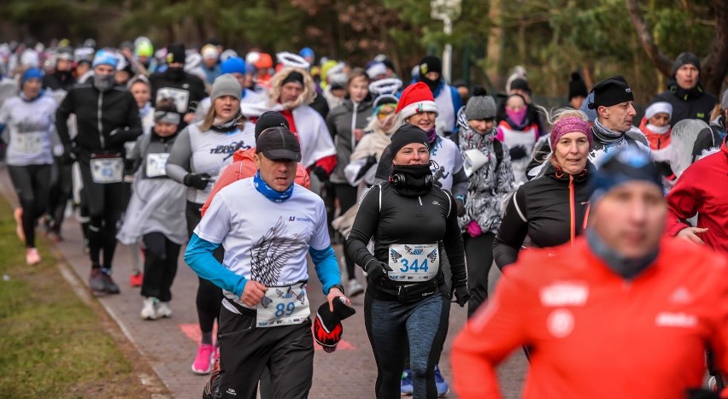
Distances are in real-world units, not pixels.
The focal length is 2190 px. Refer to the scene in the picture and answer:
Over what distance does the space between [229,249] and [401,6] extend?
25848 mm

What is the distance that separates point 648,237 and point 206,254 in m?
5.34

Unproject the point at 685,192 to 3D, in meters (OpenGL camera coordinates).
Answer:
(1.79, 0.04, -12.16)

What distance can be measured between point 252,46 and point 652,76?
41.5 m

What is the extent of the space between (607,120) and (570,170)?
7.52 ft

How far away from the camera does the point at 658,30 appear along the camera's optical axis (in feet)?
74.3

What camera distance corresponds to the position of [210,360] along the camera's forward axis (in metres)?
16.7

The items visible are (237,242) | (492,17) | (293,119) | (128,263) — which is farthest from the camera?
(492,17)

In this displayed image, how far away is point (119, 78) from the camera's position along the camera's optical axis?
29.8 metres

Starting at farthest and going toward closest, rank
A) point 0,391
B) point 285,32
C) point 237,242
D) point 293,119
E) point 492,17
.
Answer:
point 285,32 → point 492,17 → point 293,119 → point 0,391 → point 237,242

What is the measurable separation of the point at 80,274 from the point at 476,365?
1840 cm

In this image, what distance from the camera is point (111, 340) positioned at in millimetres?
18547

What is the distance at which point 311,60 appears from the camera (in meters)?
42.2

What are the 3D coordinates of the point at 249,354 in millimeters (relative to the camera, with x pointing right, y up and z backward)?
(-584, -790, -11133)

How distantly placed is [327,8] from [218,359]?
43875 mm

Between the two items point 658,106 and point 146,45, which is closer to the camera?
point 658,106

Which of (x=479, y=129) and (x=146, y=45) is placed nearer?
(x=479, y=129)

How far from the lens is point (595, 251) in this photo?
622cm

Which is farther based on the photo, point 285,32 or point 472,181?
point 285,32

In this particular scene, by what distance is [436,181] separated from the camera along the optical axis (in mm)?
14117

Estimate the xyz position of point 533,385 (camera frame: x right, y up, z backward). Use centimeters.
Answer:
(52, -58, -678)

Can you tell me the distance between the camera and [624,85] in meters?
13.3

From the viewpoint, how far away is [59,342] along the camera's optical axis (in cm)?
1845
